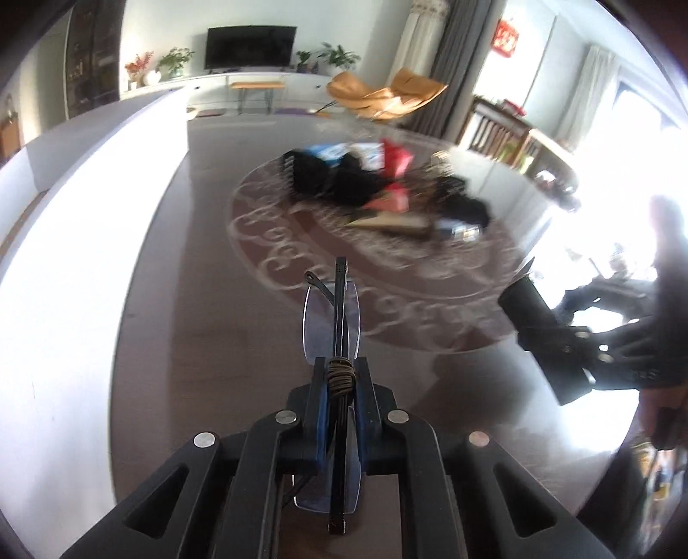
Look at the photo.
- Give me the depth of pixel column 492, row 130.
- 181.9 cm
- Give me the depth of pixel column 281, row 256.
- 19.2 cm
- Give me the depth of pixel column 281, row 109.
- 195.9 cm
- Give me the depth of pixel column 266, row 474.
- 5.3 cm
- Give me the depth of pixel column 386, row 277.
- 20.0 cm
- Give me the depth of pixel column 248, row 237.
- 19.7 cm
